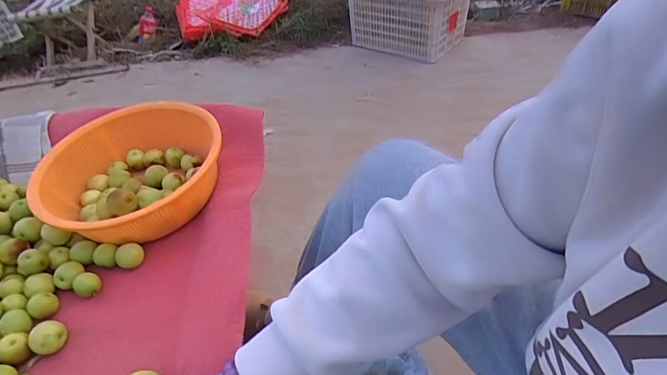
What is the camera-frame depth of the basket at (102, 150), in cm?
59.0
